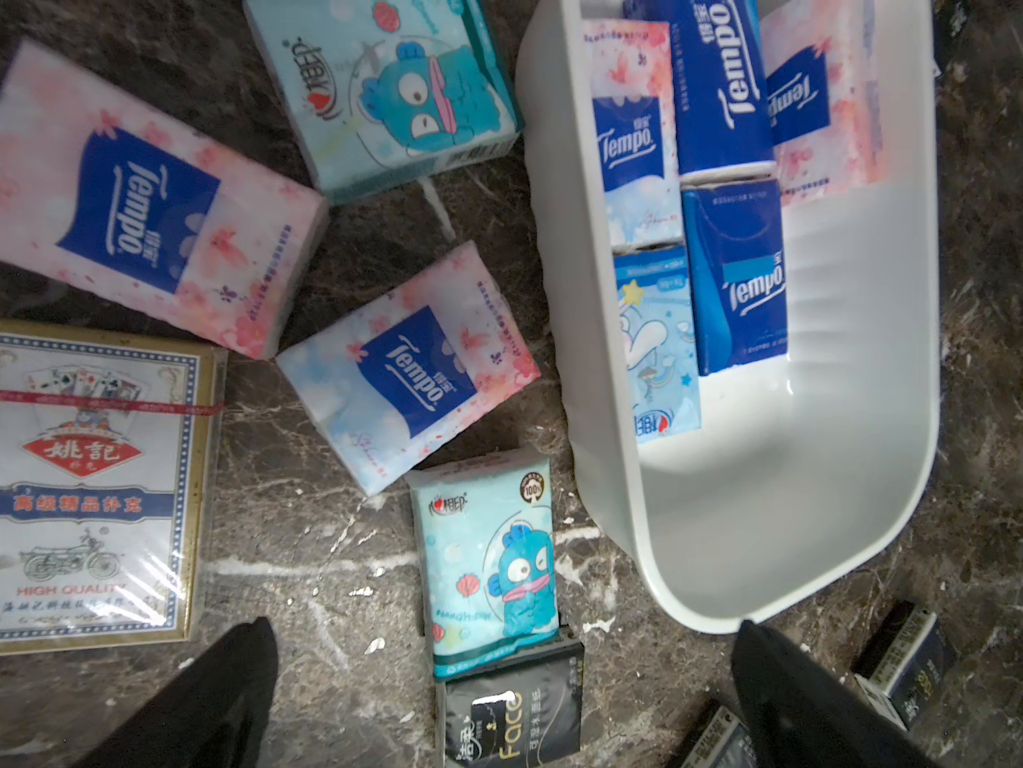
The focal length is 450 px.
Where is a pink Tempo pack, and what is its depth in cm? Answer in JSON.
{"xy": [103, 197], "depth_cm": 11.7}
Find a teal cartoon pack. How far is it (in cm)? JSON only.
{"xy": [385, 71], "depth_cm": 13.9}
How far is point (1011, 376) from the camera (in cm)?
34.5
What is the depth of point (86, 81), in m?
0.11
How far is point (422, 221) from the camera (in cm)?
17.5
